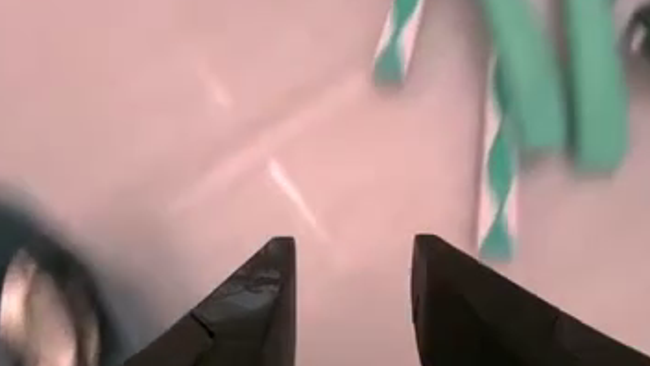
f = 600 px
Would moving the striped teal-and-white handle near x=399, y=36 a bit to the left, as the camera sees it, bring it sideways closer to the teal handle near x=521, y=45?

No.

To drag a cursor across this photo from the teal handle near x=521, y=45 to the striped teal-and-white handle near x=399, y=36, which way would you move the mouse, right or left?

Left.

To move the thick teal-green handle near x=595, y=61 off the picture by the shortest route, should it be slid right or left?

Right.

